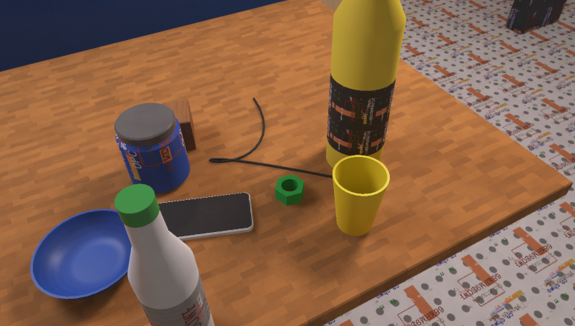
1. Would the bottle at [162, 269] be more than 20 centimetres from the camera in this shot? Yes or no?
yes
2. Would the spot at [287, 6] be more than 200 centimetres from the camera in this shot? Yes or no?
no
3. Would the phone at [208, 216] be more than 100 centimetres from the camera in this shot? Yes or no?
no
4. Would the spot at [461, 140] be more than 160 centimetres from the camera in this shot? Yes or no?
no
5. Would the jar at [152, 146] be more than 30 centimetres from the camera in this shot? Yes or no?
yes
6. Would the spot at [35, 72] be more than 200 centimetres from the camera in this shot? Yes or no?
no
